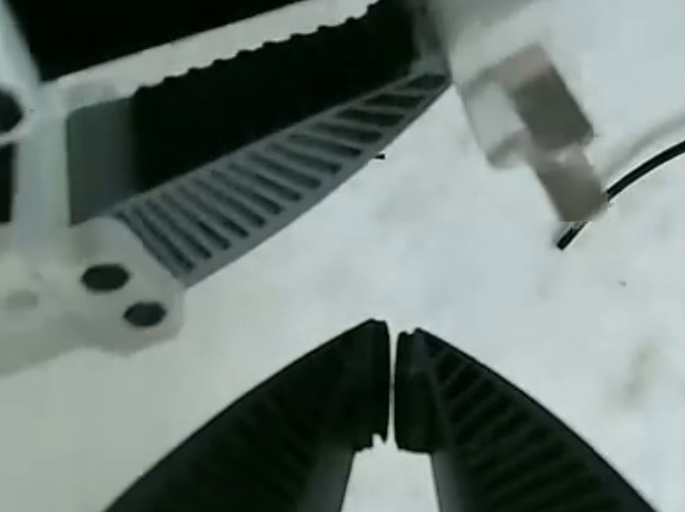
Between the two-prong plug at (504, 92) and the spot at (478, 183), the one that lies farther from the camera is the spot at (478, 183).
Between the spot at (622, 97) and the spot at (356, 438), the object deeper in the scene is the spot at (622, 97).
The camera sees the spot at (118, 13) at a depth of 3.9in.
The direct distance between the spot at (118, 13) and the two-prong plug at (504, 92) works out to 2.0in.
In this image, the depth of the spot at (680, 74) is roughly 11.5in.
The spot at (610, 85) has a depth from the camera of 11.5in.
